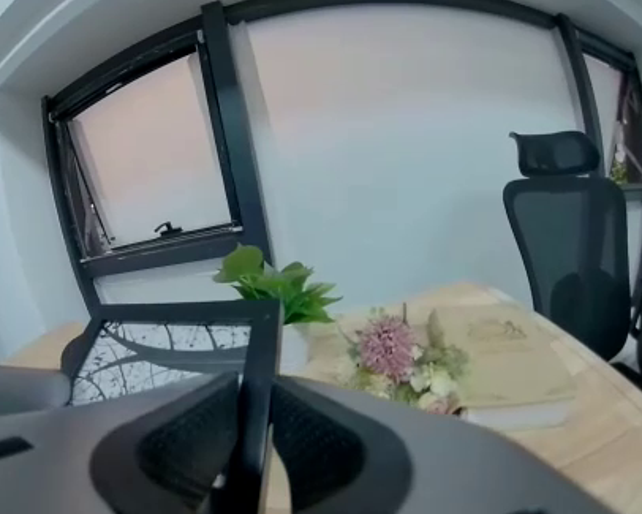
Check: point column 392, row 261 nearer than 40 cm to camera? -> no
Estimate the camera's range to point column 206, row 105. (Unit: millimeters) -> 760 mm
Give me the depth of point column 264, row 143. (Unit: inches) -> 30.5 in
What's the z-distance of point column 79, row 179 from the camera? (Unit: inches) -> 29.1 in
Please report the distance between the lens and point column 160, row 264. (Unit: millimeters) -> 803 mm
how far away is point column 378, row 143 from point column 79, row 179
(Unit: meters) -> 1.322 m
